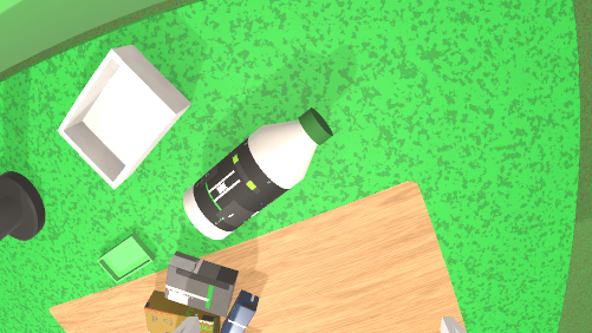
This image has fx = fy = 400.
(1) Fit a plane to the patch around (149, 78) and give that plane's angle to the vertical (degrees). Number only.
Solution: 1
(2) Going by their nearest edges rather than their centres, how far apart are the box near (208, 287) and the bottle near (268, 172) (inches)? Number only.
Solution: 2.4
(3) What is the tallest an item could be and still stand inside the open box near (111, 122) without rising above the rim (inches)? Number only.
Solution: 1.4
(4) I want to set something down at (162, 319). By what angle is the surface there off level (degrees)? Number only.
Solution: 1
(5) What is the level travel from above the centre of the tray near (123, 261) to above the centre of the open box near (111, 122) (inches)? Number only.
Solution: 7.0
